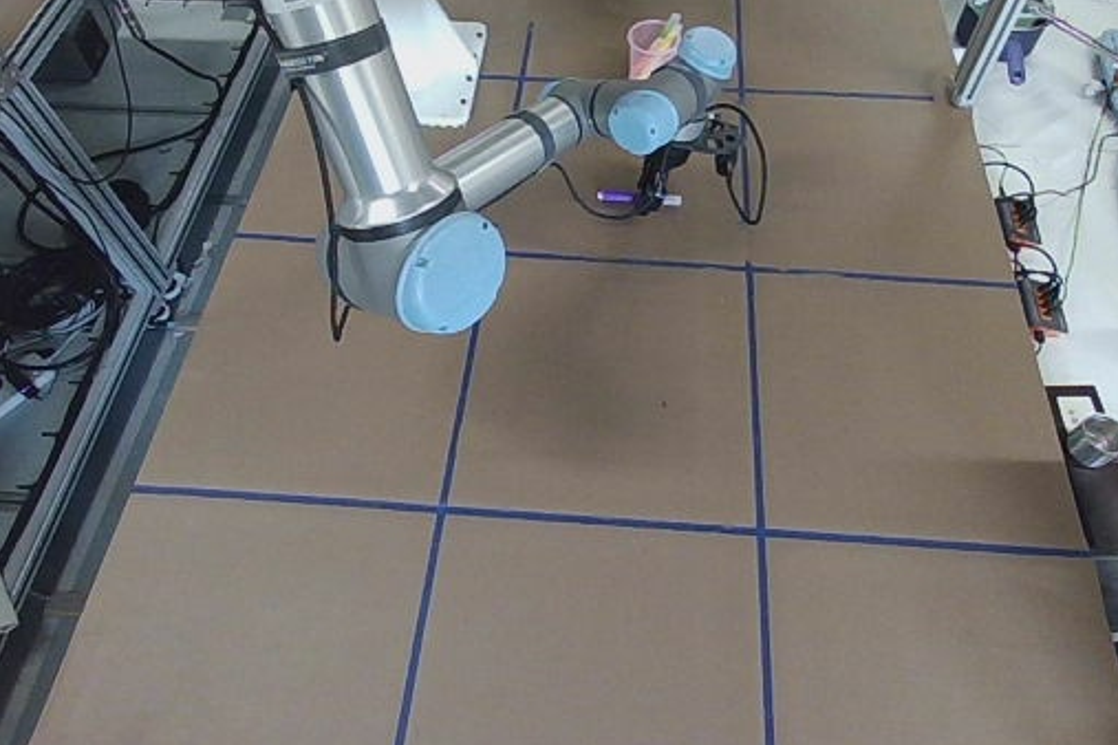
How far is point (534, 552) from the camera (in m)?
0.993
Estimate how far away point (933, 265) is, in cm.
124.0
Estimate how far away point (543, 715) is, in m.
0.893
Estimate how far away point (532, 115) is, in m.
1.023
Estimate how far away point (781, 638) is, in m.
0.937
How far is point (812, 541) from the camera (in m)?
1.000
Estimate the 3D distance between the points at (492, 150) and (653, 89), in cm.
21.1
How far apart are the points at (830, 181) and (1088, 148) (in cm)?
56.9
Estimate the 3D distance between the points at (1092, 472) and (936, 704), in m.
0.403
